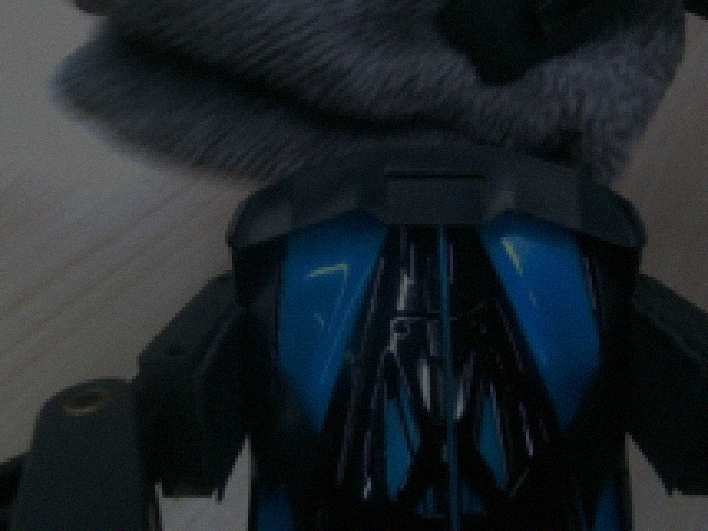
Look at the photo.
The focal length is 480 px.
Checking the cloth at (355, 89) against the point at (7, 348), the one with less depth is the cloth at (355, 89).
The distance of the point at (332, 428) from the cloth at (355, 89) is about 71 mm.
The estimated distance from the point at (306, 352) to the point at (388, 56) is 68 mm.
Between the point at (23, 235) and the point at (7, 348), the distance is 51 mm.
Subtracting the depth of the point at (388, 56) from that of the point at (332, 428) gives -32 mm.
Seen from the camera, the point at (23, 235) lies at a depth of 208 mm.
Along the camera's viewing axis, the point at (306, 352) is 75 mm out.
